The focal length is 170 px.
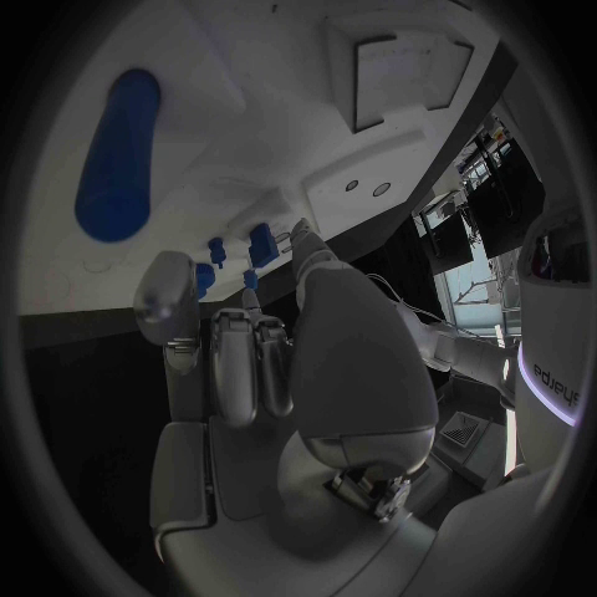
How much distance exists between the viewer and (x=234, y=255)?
7.13 inches

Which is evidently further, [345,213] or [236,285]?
[236,285]

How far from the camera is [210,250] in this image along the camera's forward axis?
137 millimetres

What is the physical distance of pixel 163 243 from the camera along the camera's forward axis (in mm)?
100

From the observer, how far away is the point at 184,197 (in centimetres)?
7.8

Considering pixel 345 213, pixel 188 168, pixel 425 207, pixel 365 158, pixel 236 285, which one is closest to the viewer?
pixel 188 168

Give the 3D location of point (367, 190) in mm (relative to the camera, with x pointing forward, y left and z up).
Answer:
(149, -76, 88)

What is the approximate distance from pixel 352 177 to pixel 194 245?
14.1 cm

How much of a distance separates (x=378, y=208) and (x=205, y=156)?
228mm

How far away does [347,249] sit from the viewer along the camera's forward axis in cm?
39.6

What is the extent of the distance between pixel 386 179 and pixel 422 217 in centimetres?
148.6

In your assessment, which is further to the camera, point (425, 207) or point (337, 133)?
point (425, 207)

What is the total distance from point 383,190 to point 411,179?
47 mm

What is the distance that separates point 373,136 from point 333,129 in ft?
0.12

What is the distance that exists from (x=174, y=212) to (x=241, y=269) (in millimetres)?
147

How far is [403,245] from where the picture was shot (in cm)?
119.9

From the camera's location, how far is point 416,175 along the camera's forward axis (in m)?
0.15

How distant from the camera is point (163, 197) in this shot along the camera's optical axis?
2.36 inches

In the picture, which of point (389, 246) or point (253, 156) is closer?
point (253, 156)

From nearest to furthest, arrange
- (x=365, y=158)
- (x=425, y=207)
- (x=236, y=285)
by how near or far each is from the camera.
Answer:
(x=365, y=158)
(x=236, y=285)
(x=425, y=207)

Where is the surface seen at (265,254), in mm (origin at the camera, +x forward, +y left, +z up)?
(131, 23, 27)

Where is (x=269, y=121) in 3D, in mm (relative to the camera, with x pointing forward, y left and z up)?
(63, 12, 68)

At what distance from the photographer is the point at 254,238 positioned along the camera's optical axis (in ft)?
0.44
